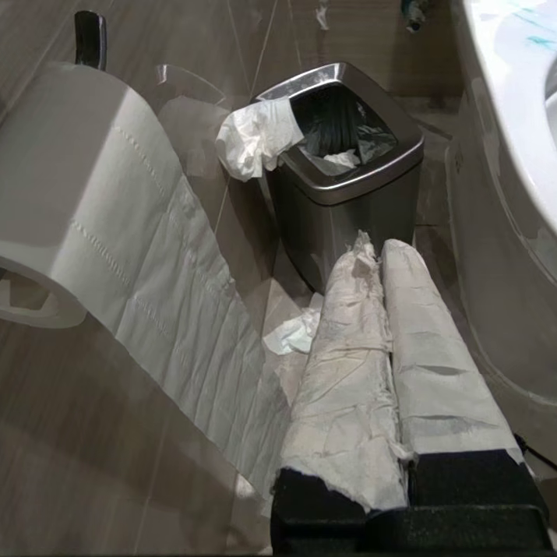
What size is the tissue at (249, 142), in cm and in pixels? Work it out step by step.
Physical size ≈ 10.8 cm
Edges: (218, 155), (297, 124)
Apparent size = sqrt((297 - 218)^2 + (155 - 124)^2) = 85 px
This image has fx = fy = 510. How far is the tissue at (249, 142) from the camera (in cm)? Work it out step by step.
Distance = focal length * physical size / apparent size = 510 * 10.8 / 85 = 64.8 cm
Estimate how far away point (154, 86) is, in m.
0.456
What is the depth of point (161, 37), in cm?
46.7
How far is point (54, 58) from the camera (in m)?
0.318
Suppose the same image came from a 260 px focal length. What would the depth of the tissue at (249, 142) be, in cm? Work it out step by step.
Distance = focal length * physical size / apparent size = 260 * 10.8 / 85 = 33.0 cm
